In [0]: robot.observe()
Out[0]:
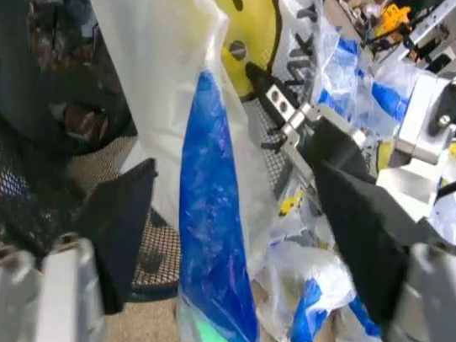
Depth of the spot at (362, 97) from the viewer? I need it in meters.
0.899m
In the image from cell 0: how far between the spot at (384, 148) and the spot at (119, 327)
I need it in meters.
0.713m
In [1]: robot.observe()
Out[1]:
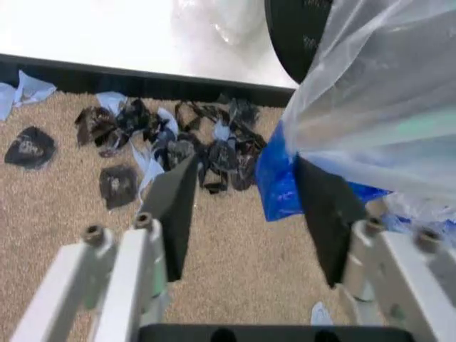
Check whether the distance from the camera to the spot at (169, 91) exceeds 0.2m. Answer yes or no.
yes
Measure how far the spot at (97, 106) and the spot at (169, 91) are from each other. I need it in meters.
0.138m
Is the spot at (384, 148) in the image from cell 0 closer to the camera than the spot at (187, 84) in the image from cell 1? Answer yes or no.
no
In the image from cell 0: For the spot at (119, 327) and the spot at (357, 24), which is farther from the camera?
the spot at (357, 24)
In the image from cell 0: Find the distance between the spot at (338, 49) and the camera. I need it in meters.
0.821m
